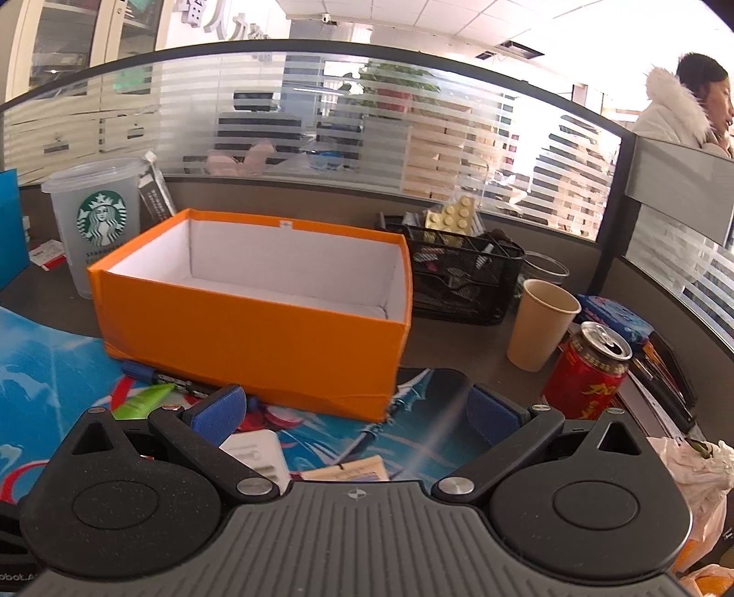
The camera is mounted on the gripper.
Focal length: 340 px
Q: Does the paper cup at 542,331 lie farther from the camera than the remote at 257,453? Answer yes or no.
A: Yes.
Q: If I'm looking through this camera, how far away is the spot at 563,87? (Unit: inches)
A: 153 inches.
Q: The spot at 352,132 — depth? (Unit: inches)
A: 18 inches.
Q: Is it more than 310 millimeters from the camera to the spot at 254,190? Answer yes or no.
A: Yes.
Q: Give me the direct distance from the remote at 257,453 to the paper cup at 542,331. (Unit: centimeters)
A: 32 centimeters.
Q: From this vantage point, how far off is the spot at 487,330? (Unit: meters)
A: 0.45 meters.
